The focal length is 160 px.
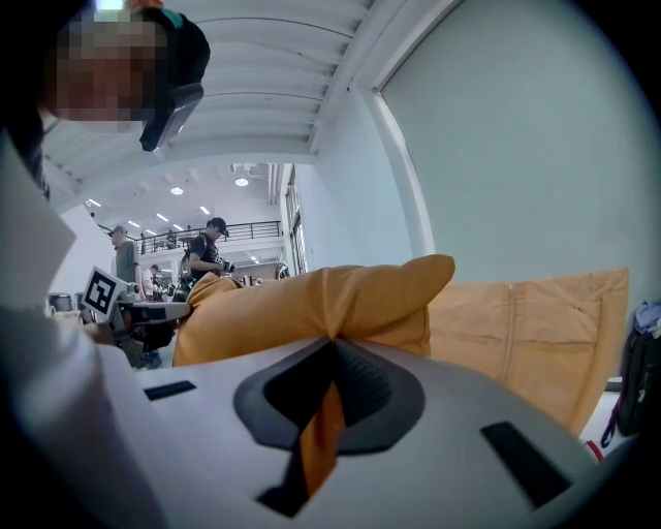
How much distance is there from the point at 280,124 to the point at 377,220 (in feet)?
5.698

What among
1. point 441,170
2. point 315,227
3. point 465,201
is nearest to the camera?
point 465,201

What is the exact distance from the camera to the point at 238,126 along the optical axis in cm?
134.1

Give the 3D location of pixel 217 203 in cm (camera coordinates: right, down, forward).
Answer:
(-444.8, -225.4, 515.2)

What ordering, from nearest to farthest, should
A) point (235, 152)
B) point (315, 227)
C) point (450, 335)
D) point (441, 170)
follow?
point (450, 335), point (441, 170), point (235, 152), point (315, 227)

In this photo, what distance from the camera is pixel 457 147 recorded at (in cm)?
57.9

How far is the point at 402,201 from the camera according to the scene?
0.801 m

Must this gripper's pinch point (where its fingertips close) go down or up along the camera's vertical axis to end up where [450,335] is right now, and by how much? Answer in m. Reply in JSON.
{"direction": "down", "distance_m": 0.278}

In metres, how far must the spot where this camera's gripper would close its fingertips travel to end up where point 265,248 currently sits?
6.267

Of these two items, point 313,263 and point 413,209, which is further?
point 313,263

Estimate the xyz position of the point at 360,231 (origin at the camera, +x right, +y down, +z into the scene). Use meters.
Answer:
(0.246, -0.227, 1.226)

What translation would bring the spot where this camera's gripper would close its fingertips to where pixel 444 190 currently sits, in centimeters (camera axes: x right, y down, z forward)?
(65.0, -44.5, 61.1)

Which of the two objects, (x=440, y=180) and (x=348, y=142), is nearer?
(x=440, y=180)

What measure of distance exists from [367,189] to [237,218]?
19.657 feet

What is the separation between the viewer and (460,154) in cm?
57.8

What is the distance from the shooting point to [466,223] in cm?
64.2

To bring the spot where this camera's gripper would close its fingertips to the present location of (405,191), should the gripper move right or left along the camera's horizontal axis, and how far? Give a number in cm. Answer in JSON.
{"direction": "right", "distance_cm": 44.7}

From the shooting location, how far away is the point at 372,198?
3.389ft

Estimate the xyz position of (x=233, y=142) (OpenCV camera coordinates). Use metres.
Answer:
(-1.207, -1.481, 1.487)

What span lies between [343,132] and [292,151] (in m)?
0.852

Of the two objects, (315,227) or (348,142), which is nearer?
(348,142)

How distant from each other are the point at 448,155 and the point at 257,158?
6.708 ft

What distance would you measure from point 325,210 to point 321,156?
28.21 inches

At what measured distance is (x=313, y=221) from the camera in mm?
2400

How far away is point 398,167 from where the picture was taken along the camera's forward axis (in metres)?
0.830

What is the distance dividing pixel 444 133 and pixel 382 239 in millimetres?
753

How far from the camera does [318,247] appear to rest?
2312 mm
